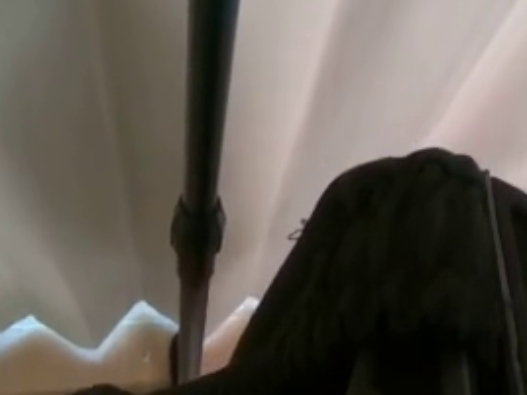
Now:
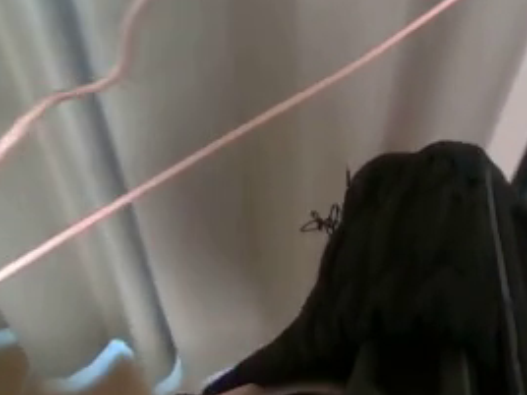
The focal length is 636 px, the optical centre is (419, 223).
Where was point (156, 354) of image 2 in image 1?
out of view
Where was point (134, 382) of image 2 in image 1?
out of view
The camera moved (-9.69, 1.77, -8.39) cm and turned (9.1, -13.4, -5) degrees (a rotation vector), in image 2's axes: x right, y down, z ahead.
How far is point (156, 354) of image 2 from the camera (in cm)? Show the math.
In image 1: out of view, so can't triangulate
Estimated depth: about 108.1 cm
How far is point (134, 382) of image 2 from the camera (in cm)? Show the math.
In image 1: out of view, so can't triangulate
Estimated depth: about 120.1 cm
